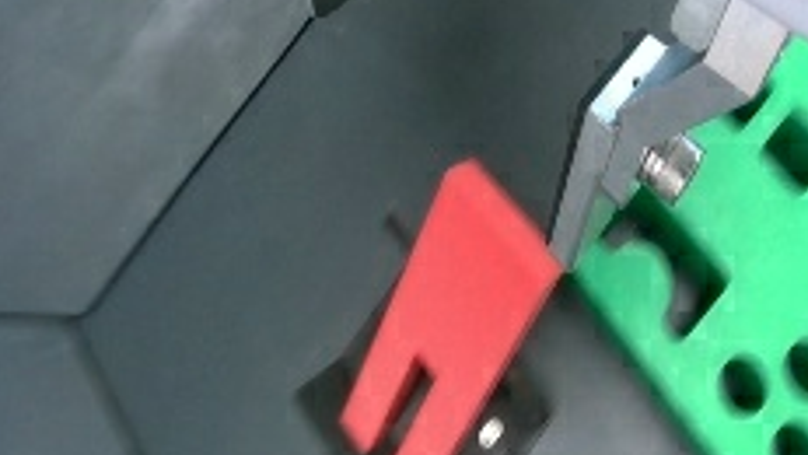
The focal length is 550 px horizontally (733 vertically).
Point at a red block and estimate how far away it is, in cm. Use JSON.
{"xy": [477, 274], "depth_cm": 26.2}
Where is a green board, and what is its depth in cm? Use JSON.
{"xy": [764, 351], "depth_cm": 27.4}
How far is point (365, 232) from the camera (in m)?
0.392
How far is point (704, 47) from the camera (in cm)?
9.2
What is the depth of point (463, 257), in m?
0.266
